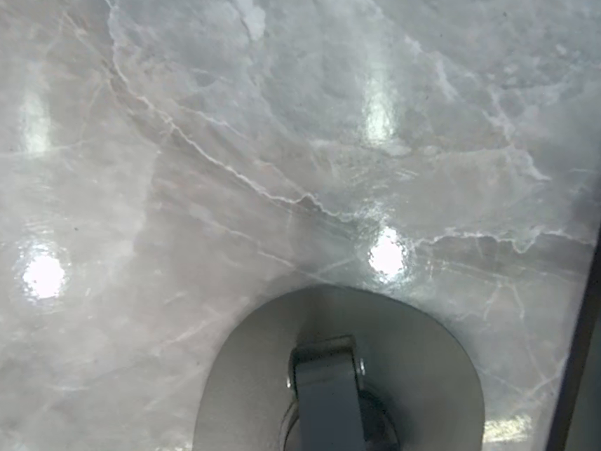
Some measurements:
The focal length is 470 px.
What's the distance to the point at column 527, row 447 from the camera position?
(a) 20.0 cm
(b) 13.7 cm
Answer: (b) 13.7 cm
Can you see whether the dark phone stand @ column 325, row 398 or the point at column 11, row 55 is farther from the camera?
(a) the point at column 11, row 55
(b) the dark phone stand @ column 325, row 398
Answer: (a) the point at column 11, row 55
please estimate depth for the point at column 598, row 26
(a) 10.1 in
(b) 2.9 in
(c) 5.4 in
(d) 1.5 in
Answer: (c) 5.4 in
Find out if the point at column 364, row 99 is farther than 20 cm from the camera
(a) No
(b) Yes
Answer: (a) No
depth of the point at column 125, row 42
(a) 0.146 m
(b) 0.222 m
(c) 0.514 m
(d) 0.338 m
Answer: (a) 0.146 m
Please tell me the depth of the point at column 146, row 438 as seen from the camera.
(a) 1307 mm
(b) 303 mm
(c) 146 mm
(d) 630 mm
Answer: (c) 146 mm
